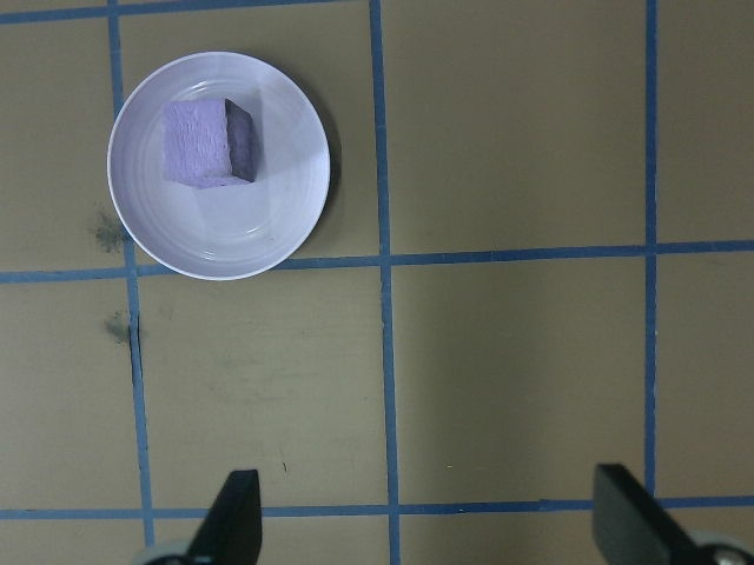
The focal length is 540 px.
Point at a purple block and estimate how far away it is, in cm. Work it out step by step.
Position in the image: (207, 132)
Edges: (164, 144), (252, 142)
Size in pixels = √((252 - 164)² + (144 - 142)²) = 88 px
Real size ≈ 7.3 cm
Distance from the camera = focal length · real size / size in pixels = 540 · 7.3 / 88 = 44.8 cm
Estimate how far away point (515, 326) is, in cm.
50.5
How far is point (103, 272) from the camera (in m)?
0.519
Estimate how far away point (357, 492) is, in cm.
52.4
